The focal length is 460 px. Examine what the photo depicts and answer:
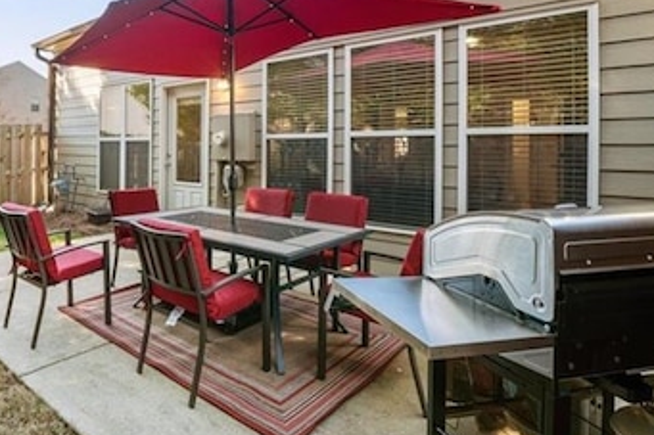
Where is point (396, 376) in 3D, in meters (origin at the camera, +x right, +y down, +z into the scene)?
(0.36, 0.95, 3.15)

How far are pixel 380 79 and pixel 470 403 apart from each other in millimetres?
3374

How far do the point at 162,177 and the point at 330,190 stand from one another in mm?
2999

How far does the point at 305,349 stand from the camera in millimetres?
3289

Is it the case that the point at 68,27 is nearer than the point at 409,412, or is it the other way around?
the point at 409,412

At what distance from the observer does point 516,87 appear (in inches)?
162

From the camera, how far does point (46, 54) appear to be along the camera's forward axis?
24.3 feet

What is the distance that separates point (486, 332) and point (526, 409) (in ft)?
2.65

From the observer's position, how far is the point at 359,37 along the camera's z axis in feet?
15.3

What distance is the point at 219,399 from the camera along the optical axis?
258 centimetres

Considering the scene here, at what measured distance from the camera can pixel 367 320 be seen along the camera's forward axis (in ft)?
11.1

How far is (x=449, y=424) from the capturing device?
2044 millimetres

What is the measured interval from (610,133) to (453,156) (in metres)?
1.08

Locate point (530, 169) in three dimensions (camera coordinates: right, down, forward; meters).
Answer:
(1.54, -0.43, 4.17)

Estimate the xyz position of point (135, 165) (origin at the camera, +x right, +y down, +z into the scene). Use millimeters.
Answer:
(-3145, -846, 7028)

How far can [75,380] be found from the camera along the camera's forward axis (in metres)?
2.63

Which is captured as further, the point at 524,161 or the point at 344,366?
the point at 524,161

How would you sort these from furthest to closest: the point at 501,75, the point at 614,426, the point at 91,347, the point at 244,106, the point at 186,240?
1. the point at 244,106
2. the point at 501,75
3. the point at 91,347
4. the point at 186,240
5. the point at 614,426

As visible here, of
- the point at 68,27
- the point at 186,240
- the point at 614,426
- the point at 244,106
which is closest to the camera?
the point at 614,426

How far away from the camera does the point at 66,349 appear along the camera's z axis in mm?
2985

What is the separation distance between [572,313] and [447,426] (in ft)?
3.01

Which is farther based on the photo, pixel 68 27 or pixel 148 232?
pixel 68 27

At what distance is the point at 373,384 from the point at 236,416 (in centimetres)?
90
